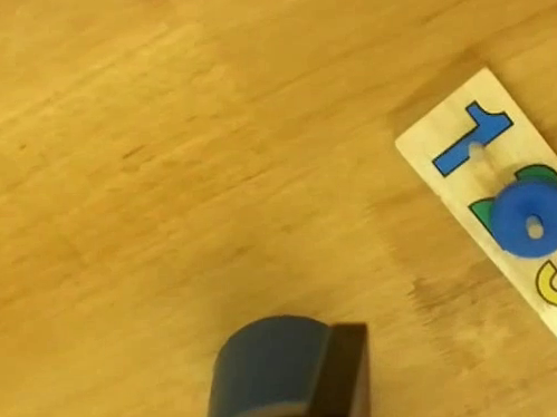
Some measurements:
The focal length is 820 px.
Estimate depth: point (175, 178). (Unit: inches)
The depth is 15.5 inches.
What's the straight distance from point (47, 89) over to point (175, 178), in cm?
~6.5 centimeters
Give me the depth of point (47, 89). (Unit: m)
Estimated at 0.388 meters.
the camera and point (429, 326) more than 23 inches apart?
No
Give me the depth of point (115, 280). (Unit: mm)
It's 415 millimeters away.
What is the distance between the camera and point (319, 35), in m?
Depth: 0.361 meters.
